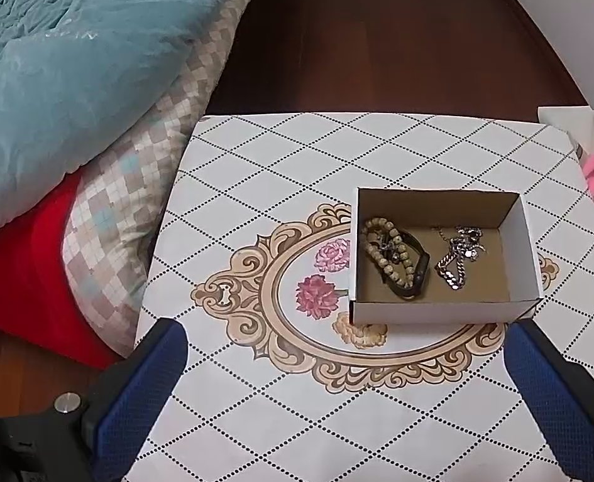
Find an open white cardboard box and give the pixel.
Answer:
(526, 246)

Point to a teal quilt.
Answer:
(44, 83)

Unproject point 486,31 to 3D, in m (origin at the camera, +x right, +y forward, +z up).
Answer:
(0.780, 1.302, 0.878)

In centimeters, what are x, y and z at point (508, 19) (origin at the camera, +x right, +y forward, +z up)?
(94.0, 134.4, 100.1)

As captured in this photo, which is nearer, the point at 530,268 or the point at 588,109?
the point at 530,268

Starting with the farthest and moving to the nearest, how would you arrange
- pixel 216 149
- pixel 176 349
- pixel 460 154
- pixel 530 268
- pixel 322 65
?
pixel 322 65 > pixel 216 149 > pixel 460 154 > pixel 530 268 > pixel 176 349

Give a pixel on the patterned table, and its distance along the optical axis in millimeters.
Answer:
[372,441], 322 millimeters

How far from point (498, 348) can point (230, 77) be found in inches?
48.51

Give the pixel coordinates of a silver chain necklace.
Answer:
(456, 255)

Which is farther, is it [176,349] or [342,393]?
[342,393]

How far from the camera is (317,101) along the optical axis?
1164 millimetres

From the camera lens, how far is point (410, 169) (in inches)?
18.10

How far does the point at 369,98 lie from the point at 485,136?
29.56 inches

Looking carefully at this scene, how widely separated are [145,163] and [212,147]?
98mm

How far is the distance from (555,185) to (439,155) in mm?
168

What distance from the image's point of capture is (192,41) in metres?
0.560

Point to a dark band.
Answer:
[420,267]

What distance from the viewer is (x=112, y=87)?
439 millimetres

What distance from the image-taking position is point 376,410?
33.5 centimetres

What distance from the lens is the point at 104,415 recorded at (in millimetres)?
71

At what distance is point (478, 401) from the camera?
0.323 m

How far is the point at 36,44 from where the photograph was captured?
16.13 inches
